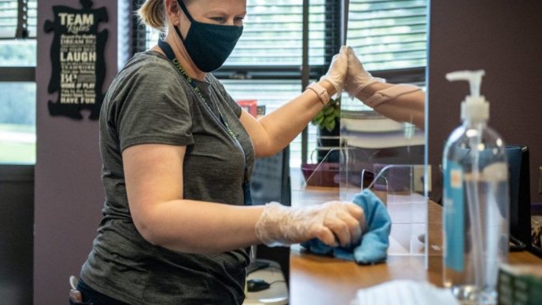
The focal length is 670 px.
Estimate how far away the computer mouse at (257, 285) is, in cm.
258.4
